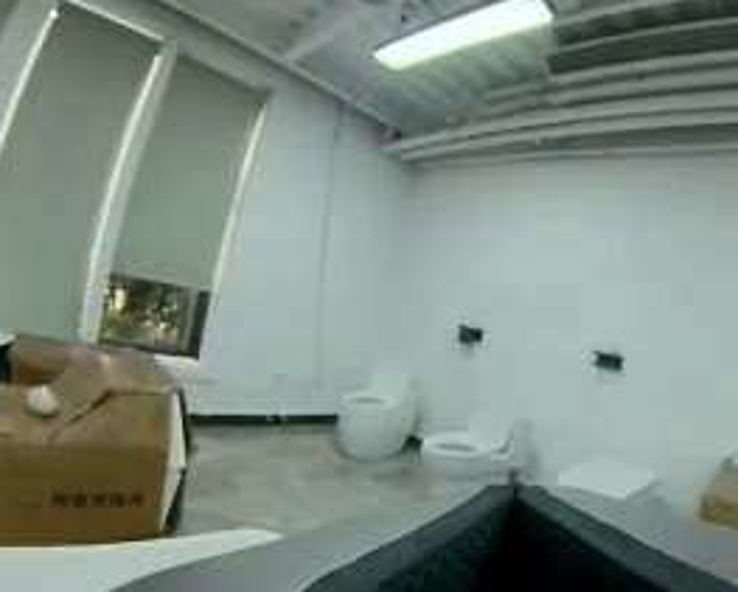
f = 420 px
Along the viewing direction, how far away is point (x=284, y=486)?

Looks like 2.36 meters.

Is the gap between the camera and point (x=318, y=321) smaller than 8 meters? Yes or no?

yes

